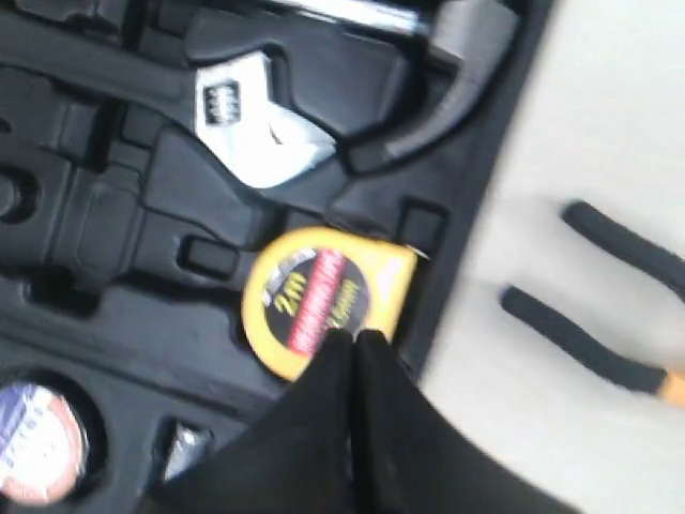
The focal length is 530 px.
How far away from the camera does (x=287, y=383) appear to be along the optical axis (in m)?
0.200

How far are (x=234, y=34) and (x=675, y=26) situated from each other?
170mm

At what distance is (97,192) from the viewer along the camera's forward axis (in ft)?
0.760

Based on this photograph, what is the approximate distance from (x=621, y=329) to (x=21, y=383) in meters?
0.240

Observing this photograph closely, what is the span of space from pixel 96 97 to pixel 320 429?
0.622 feet

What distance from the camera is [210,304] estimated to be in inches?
8.01

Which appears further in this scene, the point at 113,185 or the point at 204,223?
the point at 113,185

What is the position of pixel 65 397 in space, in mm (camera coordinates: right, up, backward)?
(-109, -64, -211)

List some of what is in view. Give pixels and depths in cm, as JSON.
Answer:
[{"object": "tape measure", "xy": [311, 295], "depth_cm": 19.3}]

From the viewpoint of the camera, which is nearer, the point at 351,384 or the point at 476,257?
the point at 351,384

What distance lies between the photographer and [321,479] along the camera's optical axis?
60mm

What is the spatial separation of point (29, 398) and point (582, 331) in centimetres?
21.9

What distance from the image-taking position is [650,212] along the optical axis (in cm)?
20.9

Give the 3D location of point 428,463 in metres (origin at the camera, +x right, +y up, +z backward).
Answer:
(0.011, -0.028, -0.066)

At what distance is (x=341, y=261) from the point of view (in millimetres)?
194

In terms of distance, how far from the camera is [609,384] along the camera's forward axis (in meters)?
0.212

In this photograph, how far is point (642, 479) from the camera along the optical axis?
21.2 centimetres

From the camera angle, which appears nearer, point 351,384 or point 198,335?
point 351,384
